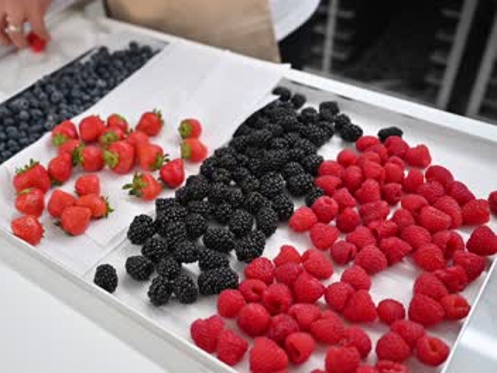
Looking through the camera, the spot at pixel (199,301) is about 25.9 in away.
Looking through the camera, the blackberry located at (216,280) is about 25.5 in away.
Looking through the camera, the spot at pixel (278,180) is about 28.3 in away.
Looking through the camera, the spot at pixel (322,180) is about 28.4 in away.
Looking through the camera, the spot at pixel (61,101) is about 33.2 in away.
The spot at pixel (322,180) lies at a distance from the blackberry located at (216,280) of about 5.3 in.
